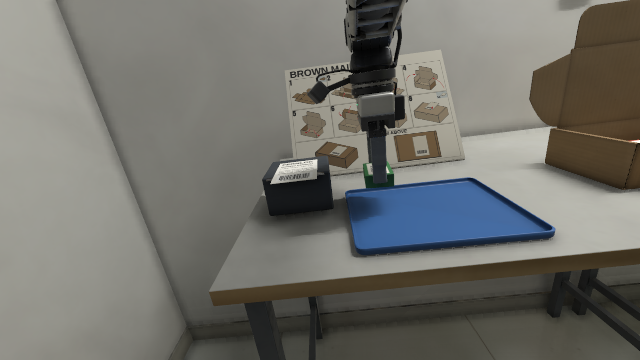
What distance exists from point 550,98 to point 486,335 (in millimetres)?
945

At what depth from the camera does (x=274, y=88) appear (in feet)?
2.62

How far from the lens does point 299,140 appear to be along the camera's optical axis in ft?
2.15

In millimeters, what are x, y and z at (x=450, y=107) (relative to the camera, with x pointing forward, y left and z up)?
(652, -332, 184)

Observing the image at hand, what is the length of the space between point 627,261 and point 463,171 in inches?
11.60

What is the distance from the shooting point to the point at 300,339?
1091mm

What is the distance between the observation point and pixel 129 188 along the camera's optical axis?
2.961ft

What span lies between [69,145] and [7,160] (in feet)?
0.49

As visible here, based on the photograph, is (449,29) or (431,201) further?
(449,29)

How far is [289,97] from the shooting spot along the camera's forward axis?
677mm

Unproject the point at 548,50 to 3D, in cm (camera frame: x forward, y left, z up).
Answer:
(76.3, -68.0, 38.6)

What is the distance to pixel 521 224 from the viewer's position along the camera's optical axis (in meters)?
0.35

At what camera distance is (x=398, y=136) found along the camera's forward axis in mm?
645

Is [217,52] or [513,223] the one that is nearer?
[513,223]

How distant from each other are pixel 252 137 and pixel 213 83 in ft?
0.65

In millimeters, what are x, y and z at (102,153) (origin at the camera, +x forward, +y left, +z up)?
(811, 688, 84)

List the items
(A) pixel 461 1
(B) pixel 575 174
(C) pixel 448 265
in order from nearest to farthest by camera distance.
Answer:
(C) pixel 448 265 → (B) pixel 575 174 → (A) pixel 461 1

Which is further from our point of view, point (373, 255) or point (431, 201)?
point (431, 201)

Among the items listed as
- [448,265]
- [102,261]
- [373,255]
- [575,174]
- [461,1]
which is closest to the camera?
[448,265]

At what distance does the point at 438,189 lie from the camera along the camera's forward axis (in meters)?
0.48

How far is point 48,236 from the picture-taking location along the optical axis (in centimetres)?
63.2

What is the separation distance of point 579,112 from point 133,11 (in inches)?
44.13

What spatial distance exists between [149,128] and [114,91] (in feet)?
0.47
